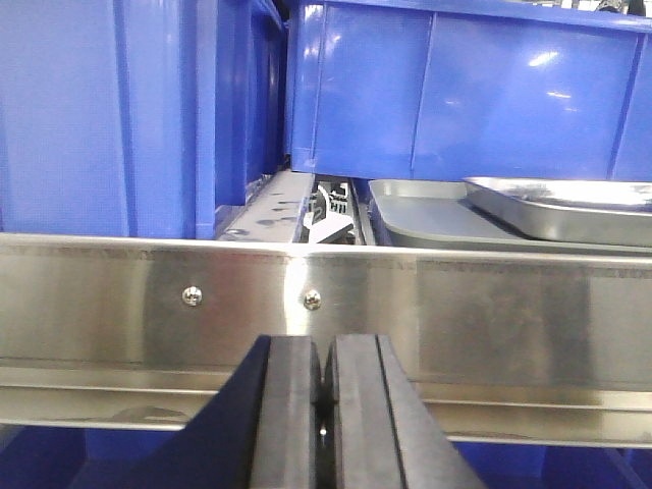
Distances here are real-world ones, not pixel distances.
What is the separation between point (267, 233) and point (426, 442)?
0.596 ft

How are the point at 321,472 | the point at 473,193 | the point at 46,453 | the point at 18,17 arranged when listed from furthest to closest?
the point at 46,453, the point at 473,193, the point at 18,17, the point at 321,472

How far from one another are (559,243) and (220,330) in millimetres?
176

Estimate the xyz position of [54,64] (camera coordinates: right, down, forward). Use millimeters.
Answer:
(-118, -71, 231)

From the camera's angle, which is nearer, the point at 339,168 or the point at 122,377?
the point at 122,377

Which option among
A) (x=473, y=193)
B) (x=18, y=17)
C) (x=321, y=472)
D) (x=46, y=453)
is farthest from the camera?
(x=46, y=453)

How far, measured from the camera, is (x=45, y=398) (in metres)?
0.246

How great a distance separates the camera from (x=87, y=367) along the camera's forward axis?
244 millimetres

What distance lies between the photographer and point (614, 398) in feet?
0.823

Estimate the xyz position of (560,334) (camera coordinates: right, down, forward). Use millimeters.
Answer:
(120, 55, 246)

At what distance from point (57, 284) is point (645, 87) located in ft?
1.748

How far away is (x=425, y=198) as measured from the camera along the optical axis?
473 mm

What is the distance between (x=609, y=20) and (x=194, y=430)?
0.526 metres

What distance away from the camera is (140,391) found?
0.810 ft

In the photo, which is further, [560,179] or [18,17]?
[560,179]

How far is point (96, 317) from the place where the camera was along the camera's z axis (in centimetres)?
24.5

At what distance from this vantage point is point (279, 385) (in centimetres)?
9.3

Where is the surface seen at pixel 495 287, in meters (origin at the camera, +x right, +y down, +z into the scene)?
(0.085, 0.031, 0.236)

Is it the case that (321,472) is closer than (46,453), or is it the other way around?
(321,472)

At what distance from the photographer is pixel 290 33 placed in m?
0.476

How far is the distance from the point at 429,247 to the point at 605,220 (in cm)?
9.4

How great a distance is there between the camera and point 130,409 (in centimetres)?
25.2

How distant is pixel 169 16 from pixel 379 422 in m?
0.201
